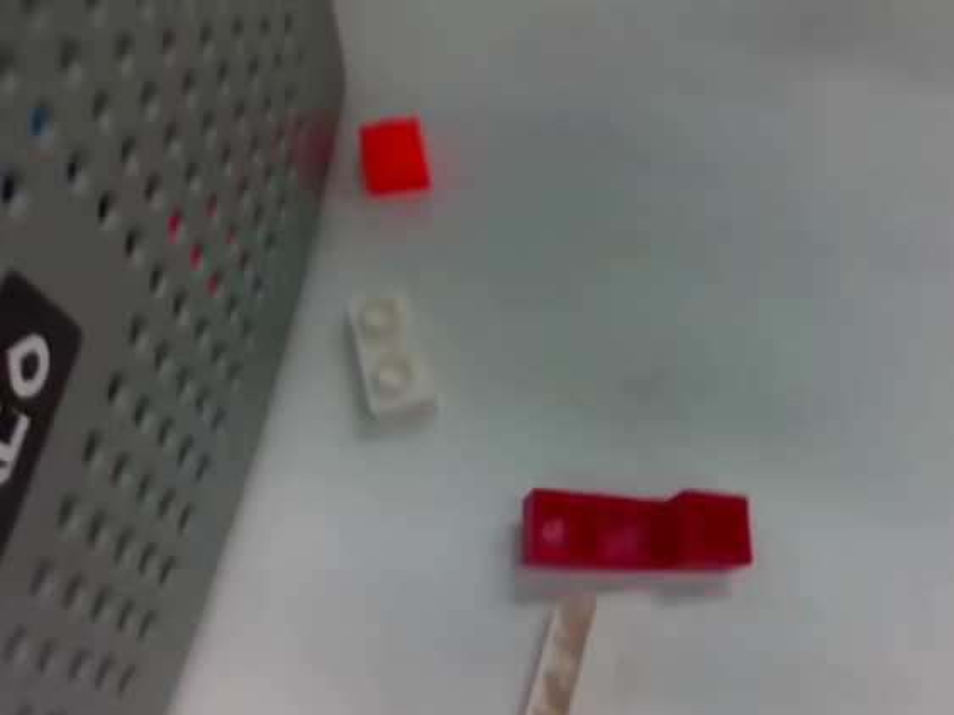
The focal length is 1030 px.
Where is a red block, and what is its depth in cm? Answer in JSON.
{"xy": [393, 151], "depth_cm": 26.6}
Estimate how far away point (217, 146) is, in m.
0.19
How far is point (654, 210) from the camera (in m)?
0.27
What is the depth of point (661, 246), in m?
0.26
